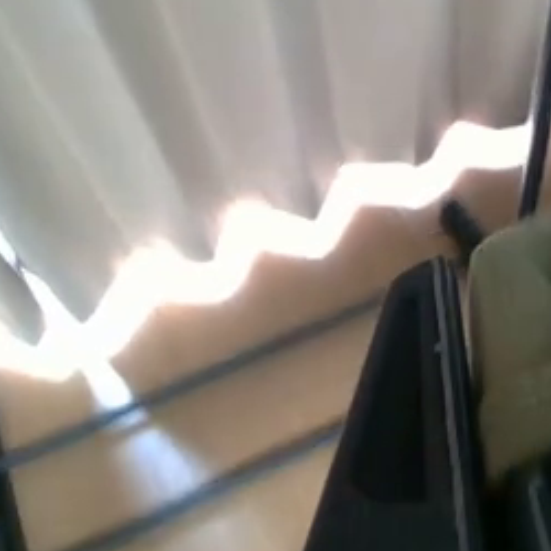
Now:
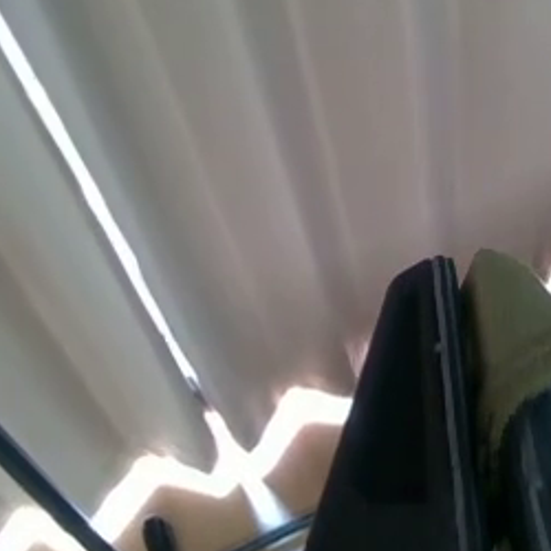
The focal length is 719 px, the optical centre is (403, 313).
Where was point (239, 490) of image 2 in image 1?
[78, 374]
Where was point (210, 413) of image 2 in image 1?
[33, 283]
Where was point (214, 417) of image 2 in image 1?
[39, 287]
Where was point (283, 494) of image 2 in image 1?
[127, 376]
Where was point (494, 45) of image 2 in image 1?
out of view
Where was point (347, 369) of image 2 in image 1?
[203, 236]
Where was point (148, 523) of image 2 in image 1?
out of view
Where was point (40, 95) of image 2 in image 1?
out of view
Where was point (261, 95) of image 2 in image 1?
out of view
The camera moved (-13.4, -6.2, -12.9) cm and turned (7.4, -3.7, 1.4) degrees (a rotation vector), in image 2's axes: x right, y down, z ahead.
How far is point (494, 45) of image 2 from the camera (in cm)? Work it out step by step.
Same point in image 1: out of view, so can't triangulate
Depth by eye ≈ 84.5 cm
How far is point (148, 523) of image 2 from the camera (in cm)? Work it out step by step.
Same point in image 1: out of view, so can't triangulate
Depth by eye ≈ 111.5 cm
